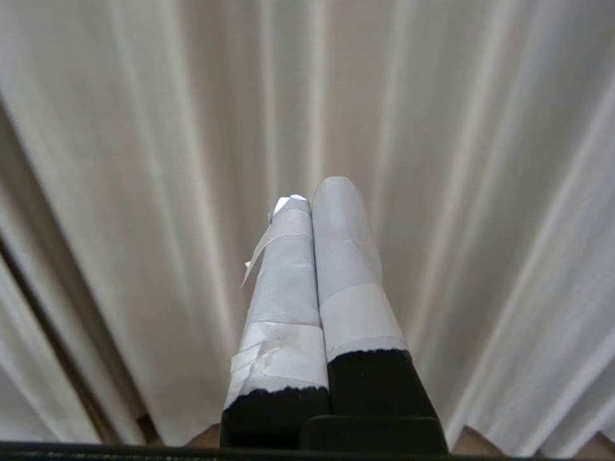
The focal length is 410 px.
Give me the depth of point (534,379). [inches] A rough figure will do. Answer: approximately 34 in
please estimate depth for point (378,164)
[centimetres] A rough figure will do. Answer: approximately 58 cm
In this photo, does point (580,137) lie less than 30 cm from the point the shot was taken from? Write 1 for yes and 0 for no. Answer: 0
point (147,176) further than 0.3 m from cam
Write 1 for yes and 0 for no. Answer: 1
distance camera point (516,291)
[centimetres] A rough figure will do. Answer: approximately 64 cm
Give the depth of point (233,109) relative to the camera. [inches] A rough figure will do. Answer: approximately 20 in
